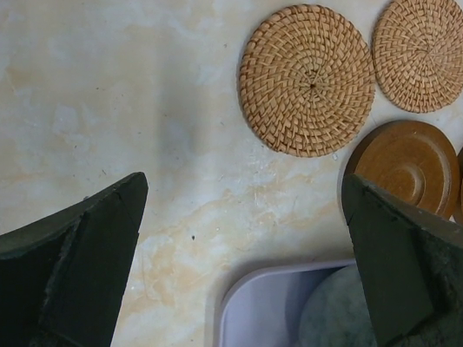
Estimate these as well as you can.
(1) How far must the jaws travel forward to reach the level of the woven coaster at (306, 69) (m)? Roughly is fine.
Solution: Approx. 0.11 metres.
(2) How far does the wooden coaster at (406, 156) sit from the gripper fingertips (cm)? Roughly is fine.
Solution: Approx. 18 centimetres.
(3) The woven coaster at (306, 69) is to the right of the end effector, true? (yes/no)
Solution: Yes.
